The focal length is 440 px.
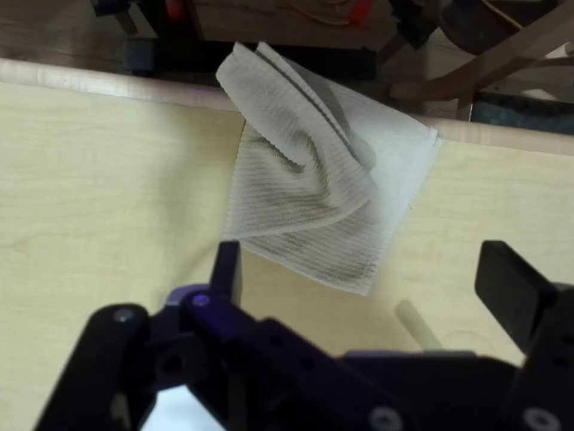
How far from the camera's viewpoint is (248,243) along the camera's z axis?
493 mm

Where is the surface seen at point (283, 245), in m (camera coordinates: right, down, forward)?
(-0.005, 0.034, 0.498)

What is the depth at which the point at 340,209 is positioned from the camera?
0.480m

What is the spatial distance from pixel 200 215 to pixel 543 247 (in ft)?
1.358

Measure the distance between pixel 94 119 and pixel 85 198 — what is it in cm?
8.6

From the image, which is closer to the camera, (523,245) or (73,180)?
(73,180)

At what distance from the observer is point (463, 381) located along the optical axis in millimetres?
90

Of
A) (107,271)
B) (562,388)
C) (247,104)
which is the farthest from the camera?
(107,271)

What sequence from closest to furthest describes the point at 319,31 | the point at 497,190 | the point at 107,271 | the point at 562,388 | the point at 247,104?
1. the point at 562,388
2. the point at 247,104
3. the point at 107,271
4. the point at 497,190
5. the point at 319,31

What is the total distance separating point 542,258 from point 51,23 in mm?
1273

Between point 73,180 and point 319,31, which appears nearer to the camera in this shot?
point 73,180

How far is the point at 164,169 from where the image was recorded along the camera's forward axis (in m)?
0.483

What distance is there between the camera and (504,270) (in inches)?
5.62

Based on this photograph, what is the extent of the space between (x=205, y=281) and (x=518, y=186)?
38.4 centimetres

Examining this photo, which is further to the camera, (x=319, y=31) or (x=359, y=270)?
(x=319, y=31)

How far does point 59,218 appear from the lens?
47.7 cm

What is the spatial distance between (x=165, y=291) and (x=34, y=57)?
1009mm

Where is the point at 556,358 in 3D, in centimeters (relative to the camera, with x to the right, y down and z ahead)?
(5.3, 2.8, 8.8)

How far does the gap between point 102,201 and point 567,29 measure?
24.33 inches

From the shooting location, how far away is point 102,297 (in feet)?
1.614

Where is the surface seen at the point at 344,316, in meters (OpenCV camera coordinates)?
(0.068, 0.120, 0.523)

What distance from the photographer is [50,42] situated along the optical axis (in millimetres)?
1179

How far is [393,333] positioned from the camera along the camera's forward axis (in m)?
0.532
